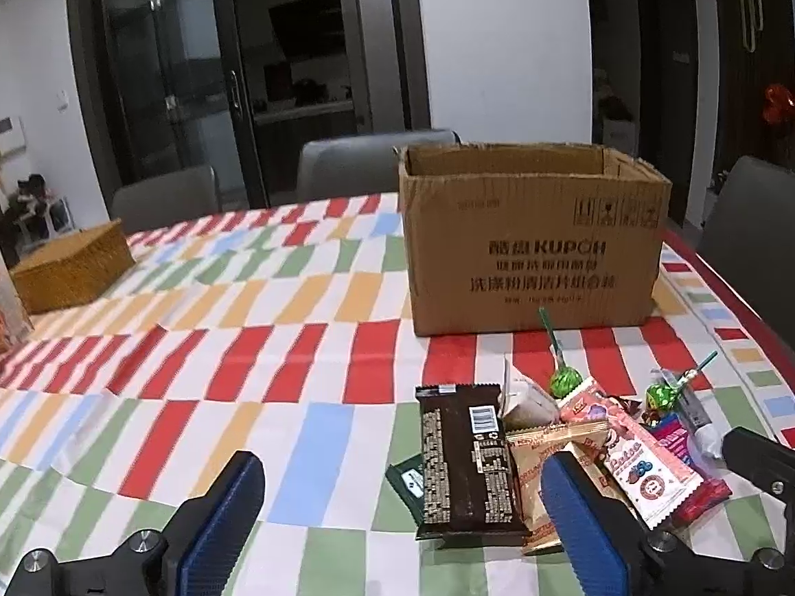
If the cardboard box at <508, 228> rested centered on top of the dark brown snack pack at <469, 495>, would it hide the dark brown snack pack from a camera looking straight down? yes
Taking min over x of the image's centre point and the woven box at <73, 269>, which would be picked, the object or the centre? the object
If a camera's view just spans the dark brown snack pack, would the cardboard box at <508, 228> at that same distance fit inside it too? no
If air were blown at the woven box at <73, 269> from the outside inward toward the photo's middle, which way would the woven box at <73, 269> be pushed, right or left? right
